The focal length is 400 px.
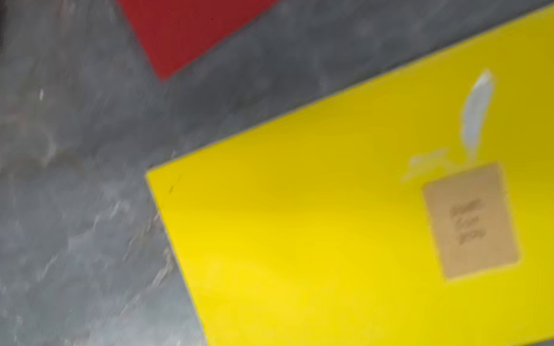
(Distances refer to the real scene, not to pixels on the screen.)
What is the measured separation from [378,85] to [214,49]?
6.3cm

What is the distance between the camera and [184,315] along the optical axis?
0.171 meters

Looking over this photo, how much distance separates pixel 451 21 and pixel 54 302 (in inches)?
7.59

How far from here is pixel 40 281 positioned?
0.166 m

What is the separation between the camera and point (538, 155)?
169 mm

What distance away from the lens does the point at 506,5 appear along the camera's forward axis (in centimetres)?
16.3

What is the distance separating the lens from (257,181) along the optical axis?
0.165m

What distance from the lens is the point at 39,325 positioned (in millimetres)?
169

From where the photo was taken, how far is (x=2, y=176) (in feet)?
0.526

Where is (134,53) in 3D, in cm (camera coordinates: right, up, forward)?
(-5.8, 4.5, 15.8)

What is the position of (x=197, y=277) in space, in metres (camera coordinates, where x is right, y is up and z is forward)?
(-0.035, -0.042, 0.169)

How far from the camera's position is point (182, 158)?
163mm

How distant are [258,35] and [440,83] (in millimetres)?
68

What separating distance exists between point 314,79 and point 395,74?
0.028 metres

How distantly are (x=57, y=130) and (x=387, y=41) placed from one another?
134mm

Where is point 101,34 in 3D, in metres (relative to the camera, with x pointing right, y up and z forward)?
(-0.072, 0.052, 0.156)

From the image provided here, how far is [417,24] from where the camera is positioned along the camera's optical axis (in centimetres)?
16.2

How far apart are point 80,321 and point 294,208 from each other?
0.109 m
